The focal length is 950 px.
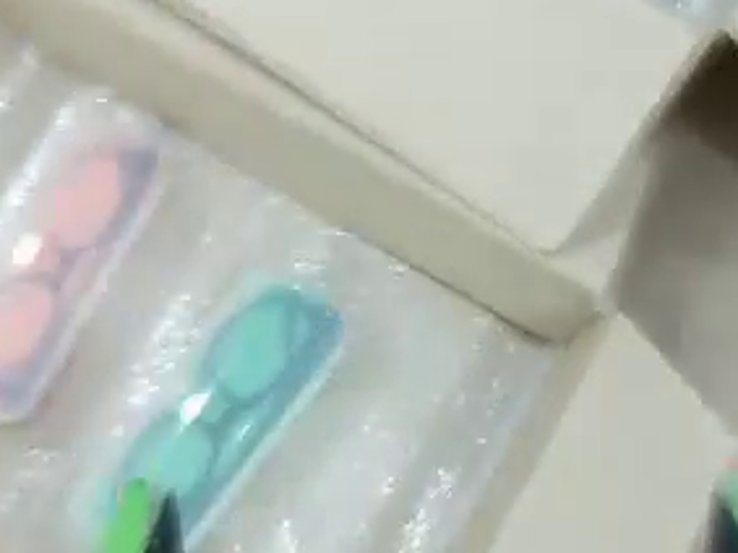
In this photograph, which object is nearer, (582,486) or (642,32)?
(582,486)

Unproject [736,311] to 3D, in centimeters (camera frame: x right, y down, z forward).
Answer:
(19.7, 2.0, 48.0)

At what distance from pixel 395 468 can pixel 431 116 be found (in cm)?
17.2

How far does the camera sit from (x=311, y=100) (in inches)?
17.24

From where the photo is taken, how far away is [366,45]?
41.5cm

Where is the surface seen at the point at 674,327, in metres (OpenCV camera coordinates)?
(0.160, 0.027, 0.478)

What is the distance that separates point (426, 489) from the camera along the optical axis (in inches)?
17.94

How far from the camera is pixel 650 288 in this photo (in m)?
0.483

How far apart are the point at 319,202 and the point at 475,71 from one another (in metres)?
0.114

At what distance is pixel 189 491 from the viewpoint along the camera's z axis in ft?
1.486

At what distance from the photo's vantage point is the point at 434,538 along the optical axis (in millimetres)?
450

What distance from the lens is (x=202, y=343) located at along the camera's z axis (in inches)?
18.59

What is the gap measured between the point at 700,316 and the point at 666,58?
0.145 m

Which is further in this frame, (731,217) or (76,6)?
(731,217)

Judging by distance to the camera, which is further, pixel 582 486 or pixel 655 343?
pixel 655 343

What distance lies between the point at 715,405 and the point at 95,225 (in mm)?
339

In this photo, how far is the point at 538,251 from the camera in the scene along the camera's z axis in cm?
40.4

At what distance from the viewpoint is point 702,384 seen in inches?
18.55

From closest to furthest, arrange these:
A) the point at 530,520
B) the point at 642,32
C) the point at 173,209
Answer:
the point at 530,520 < the point at 642,32 < the point at 173,209

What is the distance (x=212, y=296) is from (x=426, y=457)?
0.443 ft

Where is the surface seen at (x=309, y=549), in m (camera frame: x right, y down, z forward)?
(-0.030, 0.133, 0.447)

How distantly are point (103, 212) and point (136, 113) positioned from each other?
5.8 cm

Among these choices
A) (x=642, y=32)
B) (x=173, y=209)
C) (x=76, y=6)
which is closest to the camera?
(x=642, y=32)
